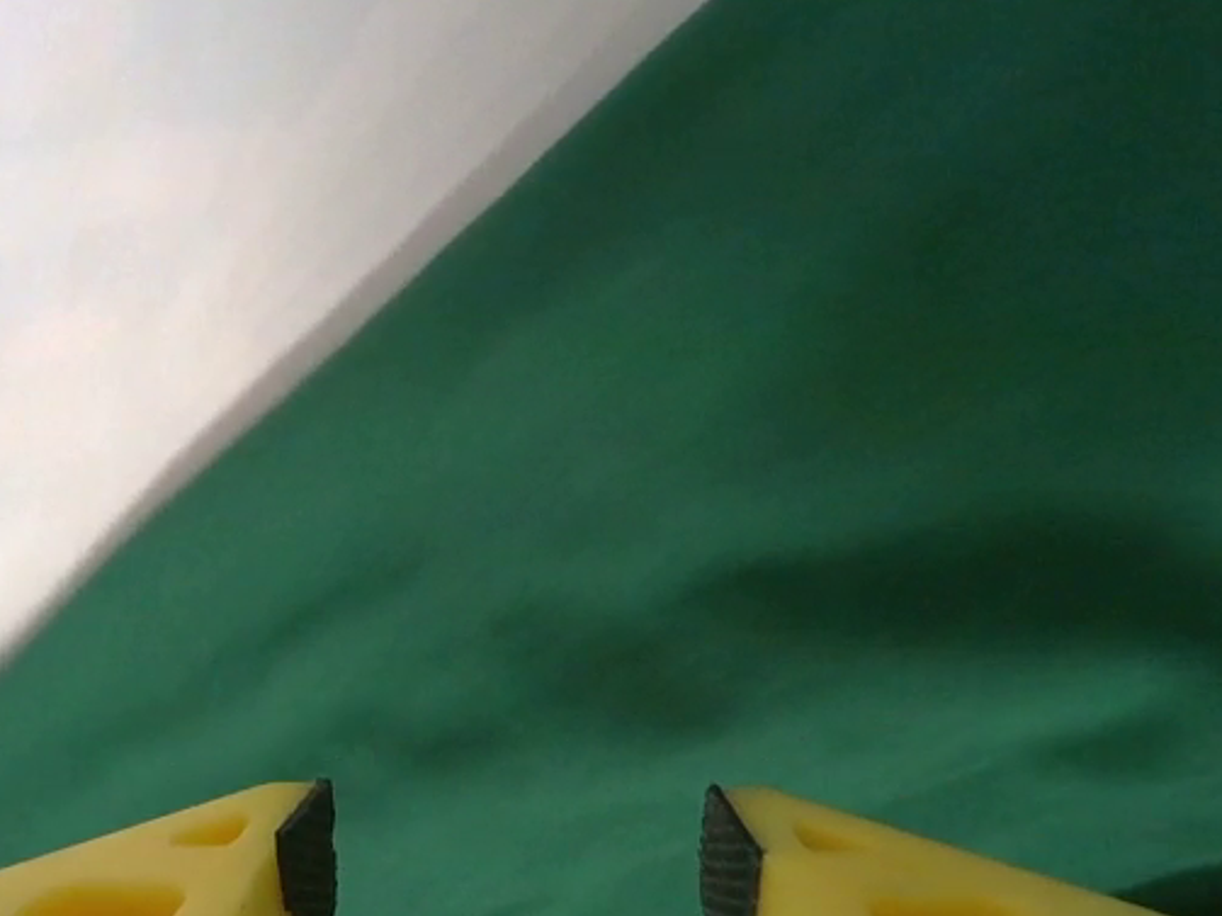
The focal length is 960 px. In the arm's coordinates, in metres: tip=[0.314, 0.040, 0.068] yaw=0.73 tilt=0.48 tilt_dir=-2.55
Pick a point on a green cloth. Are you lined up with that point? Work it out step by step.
Green cloth: at (819, 450)
Where the gripper would land: (681, 601)
Gap right in the image ≈ 0.016 m
Gap up in the image ≈ 0.025 m
Image right, in the arm's axes = (cos(yaw), sin(yaw)) = (cos(0.73), sin(0.73)) = (0.745, 0.667)
Image up, in the arm's axes = (-sin(yaw), cos(yaw)) = (-0.667, 0.745)
Move = gap right · image right + gap up · image up = 0.016 · (0.745, 0.667) + 0.025 · (-0.667, 0.745) = (-0.005, 0.029) m
New position = tip + move = (0.314, 0.040) + (-0.005, 0.029) = (0.309, 0.069) m
Length of the move = √((-0.005)² + 0.029²) = 0.029 m
Lined up (within 0.02 m)? 0.029 ≥ 0.02, so no
